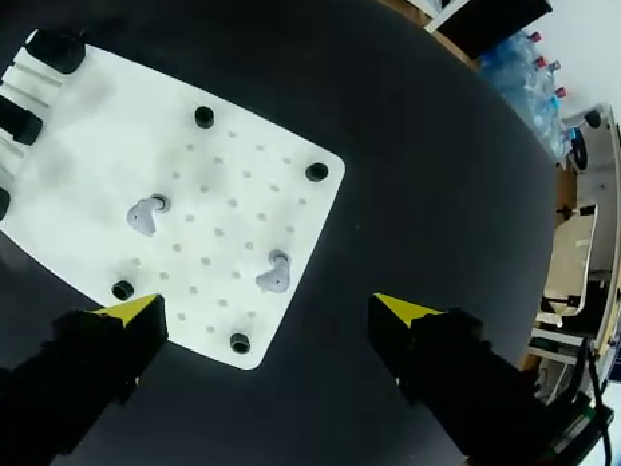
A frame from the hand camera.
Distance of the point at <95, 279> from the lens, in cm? I'd estimate 14.1 centimetres.
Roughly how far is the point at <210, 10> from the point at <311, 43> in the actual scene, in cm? 8.8 centimetres or so.
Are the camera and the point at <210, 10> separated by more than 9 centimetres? Yes
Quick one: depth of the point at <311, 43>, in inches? 7.4 inches from the camera.
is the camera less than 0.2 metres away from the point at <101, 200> Yes
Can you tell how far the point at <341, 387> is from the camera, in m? I'd say 0.203 metres.
